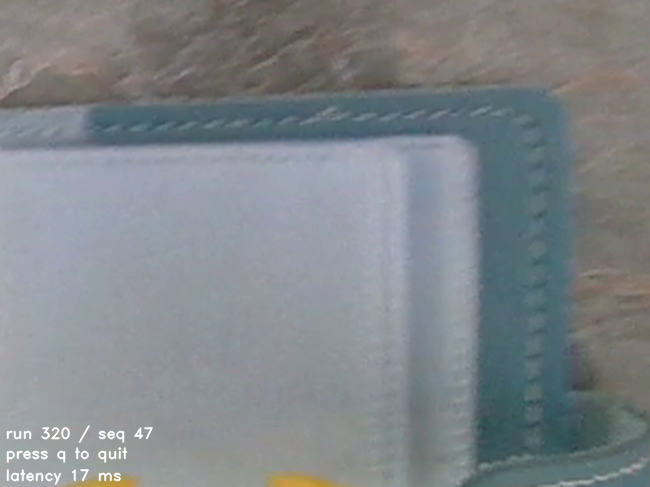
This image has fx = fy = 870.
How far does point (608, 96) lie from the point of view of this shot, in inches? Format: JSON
{"answer_in": 4.5}
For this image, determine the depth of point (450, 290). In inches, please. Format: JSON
{"answer_in": 4.6}
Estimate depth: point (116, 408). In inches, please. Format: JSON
{"answer_in": 4.6}
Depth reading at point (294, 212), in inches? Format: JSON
{"answer_in": 4.5}
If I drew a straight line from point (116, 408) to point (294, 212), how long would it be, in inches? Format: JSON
{"answer_in": 1.4}
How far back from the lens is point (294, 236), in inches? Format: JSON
{"answer_in": 4.5}
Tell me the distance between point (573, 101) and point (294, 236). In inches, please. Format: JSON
{"answer_in": 1.5}
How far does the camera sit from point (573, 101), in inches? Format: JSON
{"answer_in": 4.5}
